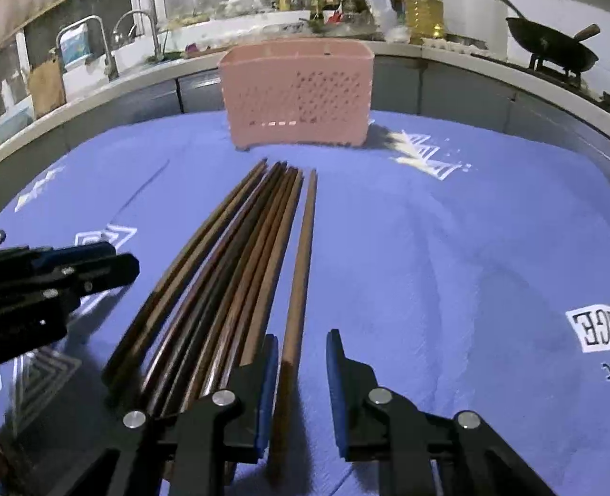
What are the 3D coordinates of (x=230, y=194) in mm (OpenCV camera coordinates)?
(-63, -46, 243)

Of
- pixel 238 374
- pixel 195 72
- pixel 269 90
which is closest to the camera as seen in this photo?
pixel 238 374

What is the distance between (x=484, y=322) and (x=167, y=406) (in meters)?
0.178

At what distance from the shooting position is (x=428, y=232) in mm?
199

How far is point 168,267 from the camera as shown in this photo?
18.5cm

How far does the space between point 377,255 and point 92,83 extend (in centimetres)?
141.8

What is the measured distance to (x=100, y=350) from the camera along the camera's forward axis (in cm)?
14.3

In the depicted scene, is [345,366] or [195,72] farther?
[195,72]

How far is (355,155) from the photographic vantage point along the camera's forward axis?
285 millimetres

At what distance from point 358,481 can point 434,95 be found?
992mm

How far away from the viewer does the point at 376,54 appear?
2.419ft

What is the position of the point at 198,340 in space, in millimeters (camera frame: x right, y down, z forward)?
(-58, 49, 145)

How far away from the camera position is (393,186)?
0.243 metres

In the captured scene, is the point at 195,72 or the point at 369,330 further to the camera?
the point at 195,72

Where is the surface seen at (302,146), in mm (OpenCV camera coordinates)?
(-3, -110, 303)

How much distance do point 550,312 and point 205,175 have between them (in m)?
0.322

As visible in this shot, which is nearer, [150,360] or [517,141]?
[150,360]

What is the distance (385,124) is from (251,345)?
361 mm

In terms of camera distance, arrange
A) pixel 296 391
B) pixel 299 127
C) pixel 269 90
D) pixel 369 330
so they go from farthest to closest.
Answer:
pixel 299 127 → pixel 269 90 → pixel 369 330 → pixel 296 391

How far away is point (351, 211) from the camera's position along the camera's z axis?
0.221 meters

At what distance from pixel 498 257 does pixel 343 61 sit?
22.9 cm

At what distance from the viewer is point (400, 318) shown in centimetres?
15.1

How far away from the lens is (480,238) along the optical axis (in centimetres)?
19.2
